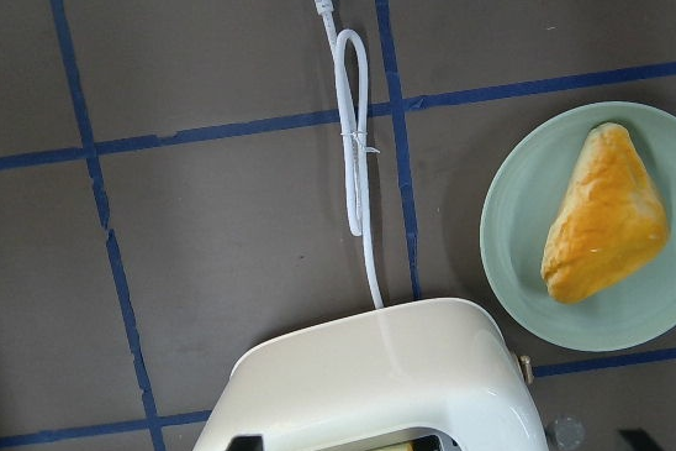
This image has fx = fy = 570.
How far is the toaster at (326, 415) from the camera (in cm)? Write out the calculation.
True size: about 21.3 cm
Opposite edges: (210, 415), (538, 415)
Size in the image = 538 - 210 = 328 px
Distance = focal length * true size / size in the image = 570 * 21.3 / 328 = 37.0 cm
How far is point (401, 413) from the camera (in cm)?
33.0
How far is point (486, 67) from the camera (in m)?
0.446
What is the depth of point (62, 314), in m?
0.480
